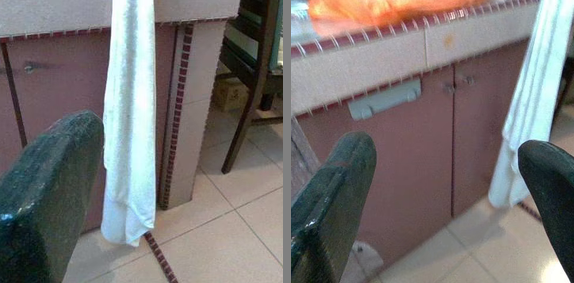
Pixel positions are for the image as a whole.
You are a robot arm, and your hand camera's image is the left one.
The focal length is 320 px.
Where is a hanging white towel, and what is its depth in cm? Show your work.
Pixel: (128, 74)
Opposite edges: (107, 80), (155, 81)
Apparent size = √((155 - 107)² + (81 - 80)²) = 48 px
Actual size ≈ 8.6 cm
Distance from the camera = focal length · actual size / apparent size = 320 · 8.6 / 48 = 57.3 cm
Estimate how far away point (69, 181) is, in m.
0.072
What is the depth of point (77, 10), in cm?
49.7
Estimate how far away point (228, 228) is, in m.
0.988
